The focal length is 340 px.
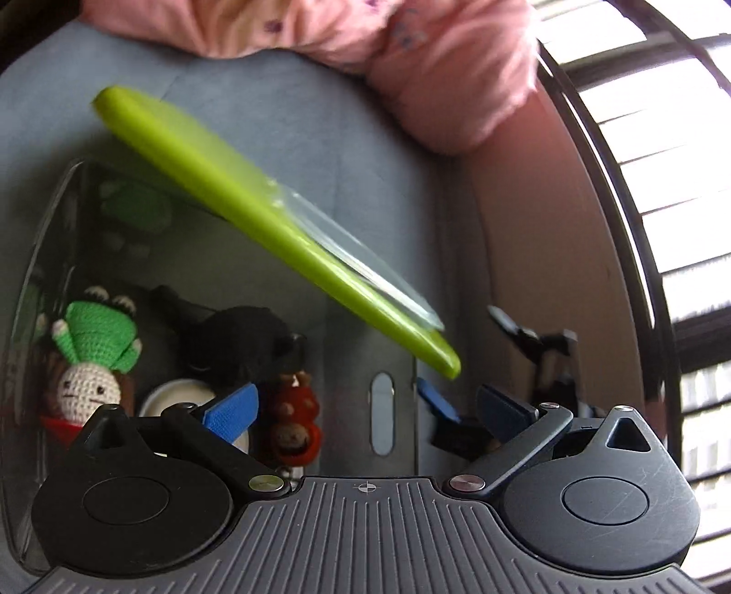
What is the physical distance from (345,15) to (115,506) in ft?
1.555

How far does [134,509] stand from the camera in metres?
0.044

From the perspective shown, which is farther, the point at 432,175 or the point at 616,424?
the point at 432,175

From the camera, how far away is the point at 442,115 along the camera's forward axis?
1.869ft

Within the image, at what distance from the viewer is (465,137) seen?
60.2cm

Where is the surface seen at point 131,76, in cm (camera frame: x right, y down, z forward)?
(-26.3, -25.3, 24.9)

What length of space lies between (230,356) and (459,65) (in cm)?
55.6

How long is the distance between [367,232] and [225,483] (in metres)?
0.454

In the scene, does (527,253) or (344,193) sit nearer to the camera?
(344,193)

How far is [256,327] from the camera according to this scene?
26.5cm

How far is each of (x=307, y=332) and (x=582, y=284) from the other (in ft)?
1.553

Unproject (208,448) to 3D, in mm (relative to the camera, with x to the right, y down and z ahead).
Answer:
(-39, 35, 71)

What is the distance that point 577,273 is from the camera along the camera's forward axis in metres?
0.529

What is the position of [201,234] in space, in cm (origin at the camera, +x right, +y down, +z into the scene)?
(-16.2, -6.7, 30.3)

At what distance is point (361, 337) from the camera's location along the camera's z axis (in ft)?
1.424

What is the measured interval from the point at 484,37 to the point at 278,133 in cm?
37.6

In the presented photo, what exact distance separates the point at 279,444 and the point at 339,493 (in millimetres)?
256

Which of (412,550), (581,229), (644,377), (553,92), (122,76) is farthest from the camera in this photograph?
(553,92)

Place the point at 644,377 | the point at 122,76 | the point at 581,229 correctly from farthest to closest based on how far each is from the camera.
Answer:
the point at 581,229 > the point at 644,377 > the point at 122,76

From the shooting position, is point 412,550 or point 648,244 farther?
point 648,244

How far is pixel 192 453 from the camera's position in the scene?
7.1 cm

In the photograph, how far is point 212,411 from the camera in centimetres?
9.5

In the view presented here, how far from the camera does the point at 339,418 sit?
380 millimetres
